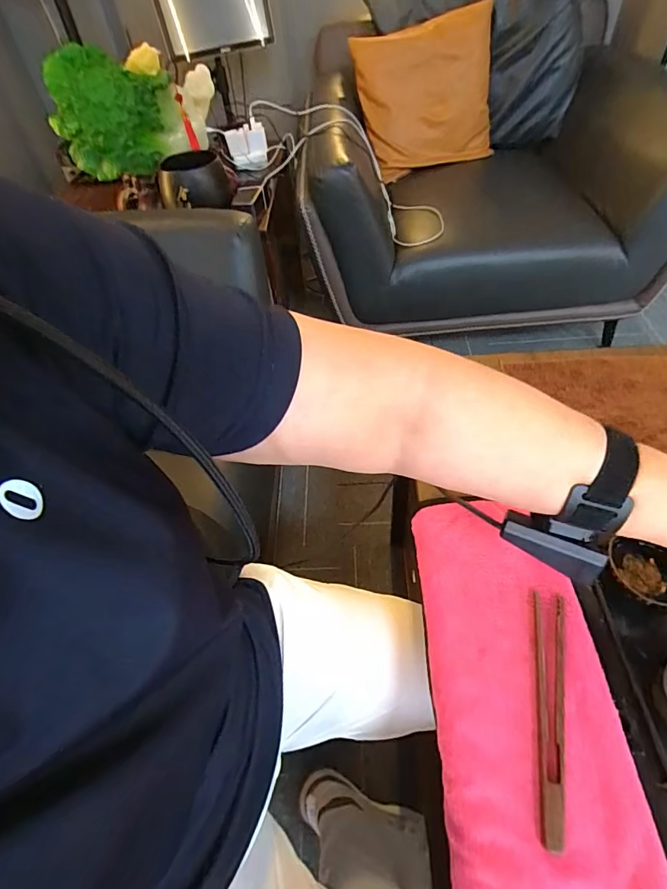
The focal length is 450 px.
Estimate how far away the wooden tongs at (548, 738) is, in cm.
34.8
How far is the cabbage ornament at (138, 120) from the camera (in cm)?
88.8
